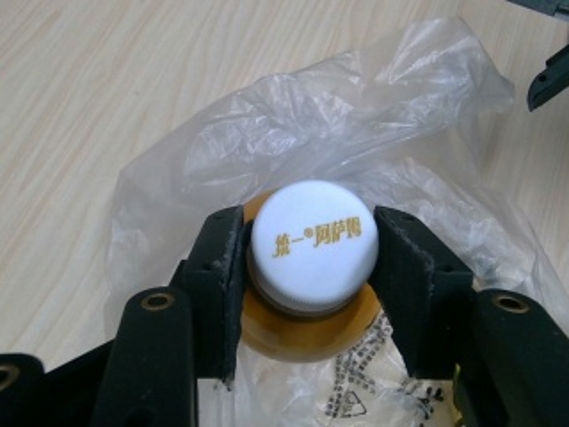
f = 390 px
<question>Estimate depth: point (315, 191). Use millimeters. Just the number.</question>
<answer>96</answer>
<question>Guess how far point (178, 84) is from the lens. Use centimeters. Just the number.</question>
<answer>29.3</answer>
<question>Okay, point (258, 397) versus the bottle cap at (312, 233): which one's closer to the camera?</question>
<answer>bottle cap at (312, 233)</answer>
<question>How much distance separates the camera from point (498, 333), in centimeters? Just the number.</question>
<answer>6.1</answer>
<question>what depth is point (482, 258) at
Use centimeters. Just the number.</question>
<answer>21.7</answer>
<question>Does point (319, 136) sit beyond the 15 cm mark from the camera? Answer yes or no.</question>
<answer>yes</answer>
